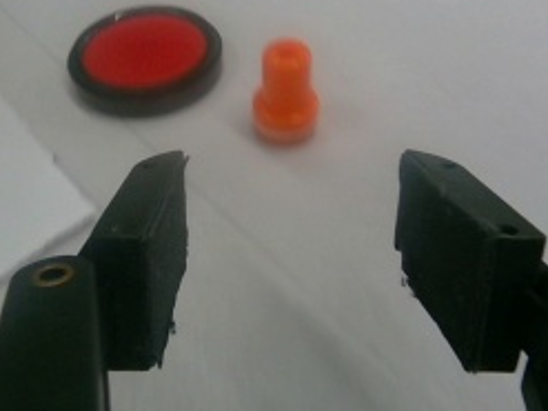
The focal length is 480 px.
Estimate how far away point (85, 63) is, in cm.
21.1
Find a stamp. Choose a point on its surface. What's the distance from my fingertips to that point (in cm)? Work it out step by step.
Where the fingertips would meet: pixel (287, 189), depth ≈ 11.2 cm
Stamp: pixel (287, 94), depth ≈ 18.4 cm
Forward = object depth - fingertip depth = 18.4 - 11.2 = 7.2 cm
Right of the fingertips ≈ 0.5 cm
Down from the fingertips ≈ -3.2 cm
Total distance = √(forward² + right² + down²) = √(7.2² + 0.5² + (-3.2)²) = 7.9 cm
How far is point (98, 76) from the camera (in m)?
0.205
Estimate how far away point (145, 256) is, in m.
0.070
